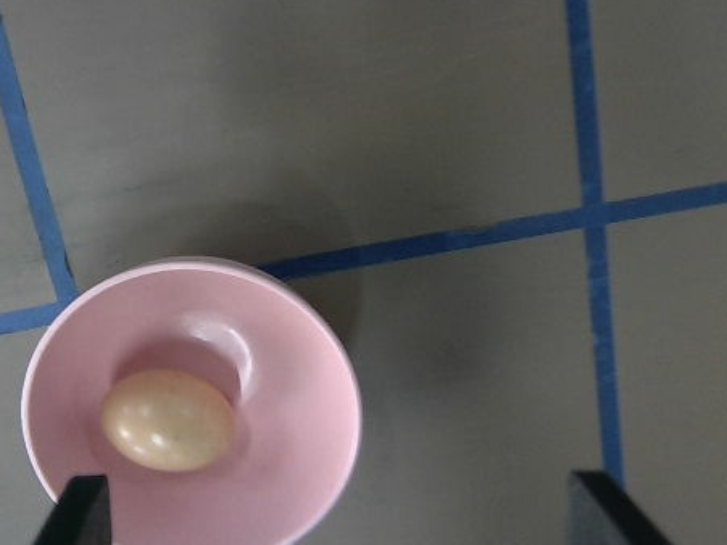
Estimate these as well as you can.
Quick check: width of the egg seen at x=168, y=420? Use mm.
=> 58 mm
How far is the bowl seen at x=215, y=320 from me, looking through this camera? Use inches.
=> 13.0 in
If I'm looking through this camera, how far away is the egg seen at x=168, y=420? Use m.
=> 0.328 m
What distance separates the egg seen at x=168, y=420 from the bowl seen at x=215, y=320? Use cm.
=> 4.8 cm
